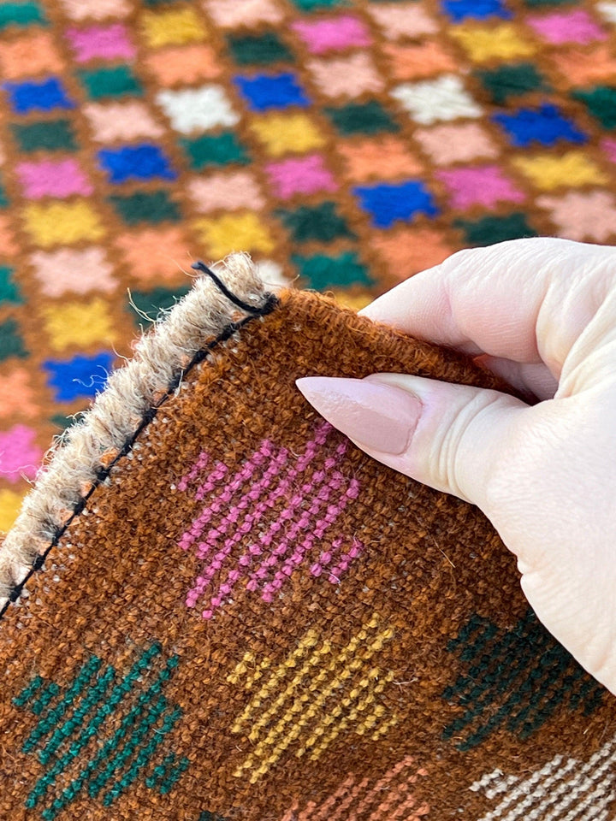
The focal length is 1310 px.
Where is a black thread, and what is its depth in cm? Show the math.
Location: (227, 291)
Endpoints: (192, 263), (262, 315)
Span in pixels = √((262 − 192)² + (315 − 263)²) = 87 px
Physical span ≈ 1.7 cm
Distance from the camera = focal length × physical span ÷ span in pixels = 1310 × 1.7 ÷ 87 = 25.6 cm
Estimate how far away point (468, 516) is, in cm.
27.9
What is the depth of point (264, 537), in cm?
27.3
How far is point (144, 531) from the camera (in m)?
0.271
